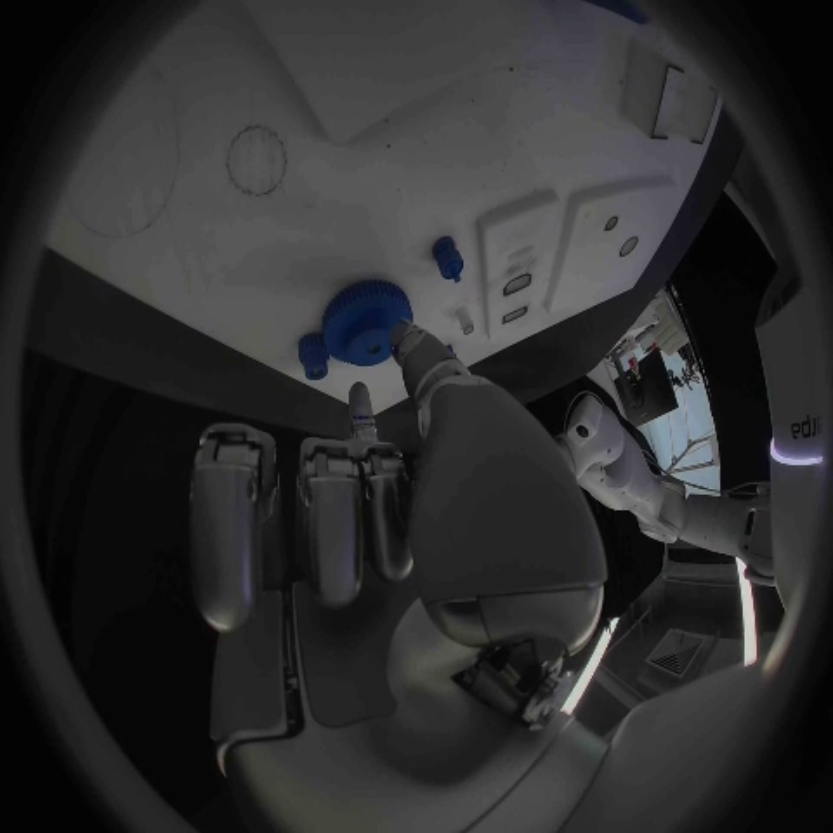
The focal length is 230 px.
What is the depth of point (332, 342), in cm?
13.9
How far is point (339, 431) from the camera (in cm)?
33.6
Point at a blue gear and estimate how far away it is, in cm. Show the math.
Location: (360, 320)
Opposite edges: (341, 360), (387, 283)
Apparent size = sqrt((387 - 341)^2 + (360 - 283)^2) = 90 px
True size: about 5.2 cm
Distance from the camera = focal length * true size / apparent size = 230 * 5.2 / 90 = 13.3 cm
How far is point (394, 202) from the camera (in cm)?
9.1
